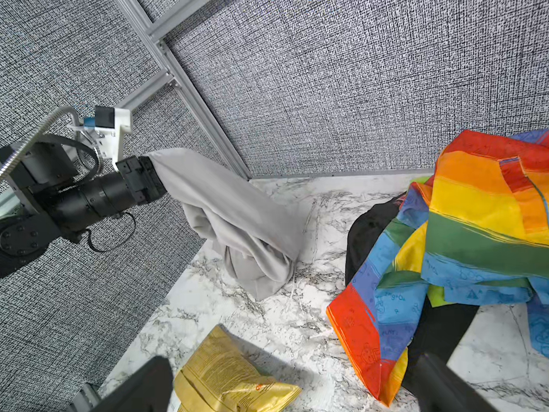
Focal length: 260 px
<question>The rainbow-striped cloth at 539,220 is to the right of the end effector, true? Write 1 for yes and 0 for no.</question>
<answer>1</answer>
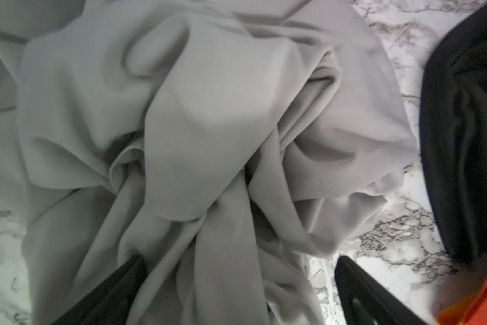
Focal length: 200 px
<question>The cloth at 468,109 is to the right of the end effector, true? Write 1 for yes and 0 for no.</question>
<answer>1</answer>
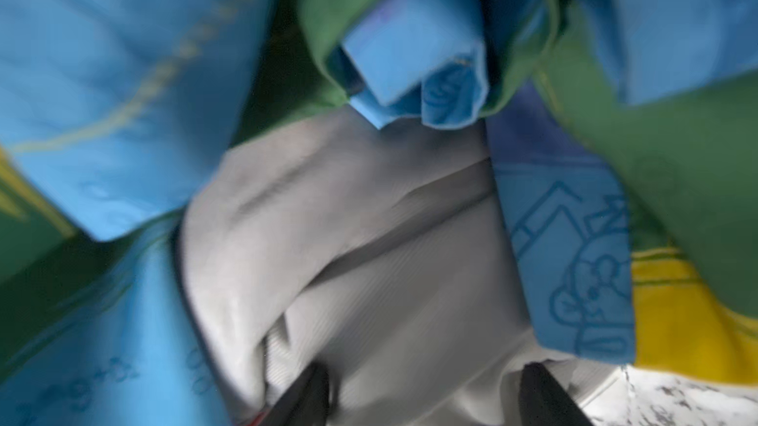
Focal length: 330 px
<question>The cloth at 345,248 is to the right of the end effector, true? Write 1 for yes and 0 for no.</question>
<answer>0</answer>
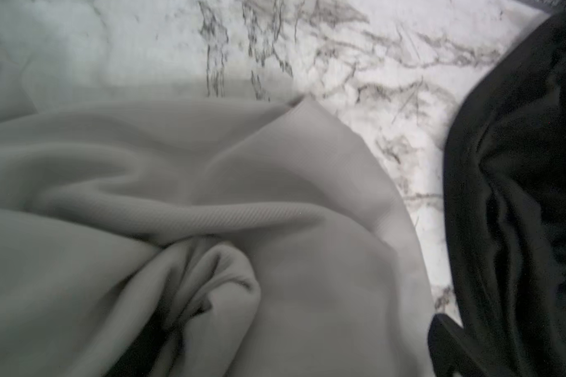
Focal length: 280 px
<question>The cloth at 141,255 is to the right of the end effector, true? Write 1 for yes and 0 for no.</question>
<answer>0</answer>
